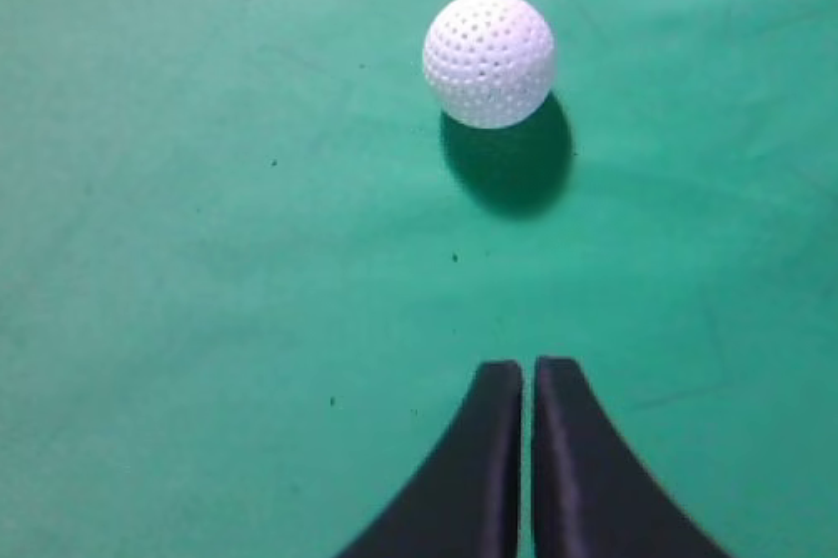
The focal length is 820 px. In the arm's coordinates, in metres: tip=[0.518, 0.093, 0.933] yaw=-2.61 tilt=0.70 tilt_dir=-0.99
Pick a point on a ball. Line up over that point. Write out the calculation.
Ball: at (489, 44)
Spot straight below the gripper: (542, 455)
Offset right in the image ≈ -0.015 m
Offset up in the image ≈ 0.109 m
Image right, in the arm's axes = (cos(yaw), sin(yaw)) = (cos(-2.61), sin(-2.61)) = (-0.862, -0.507)
Image up, in the arm's axes = (-sin(yaw), cos(yaw)) = (0.507, -0.862)
Move = offset right × image right + offset up × image up = -0.015 × (-0.862, -0.507) + 0.109 × (0.507, -0.862) = (0.068, -0.086) m
Target = tip + move = (0.518, 0.093) + (0.068, -0.086) = (0.586, 0.007) m
Distance to move = √(0.068² + (-0.086)²) = 0.110 m
Lined up already (within 0.02 m)? 0.110 ≥ 0.02, so no
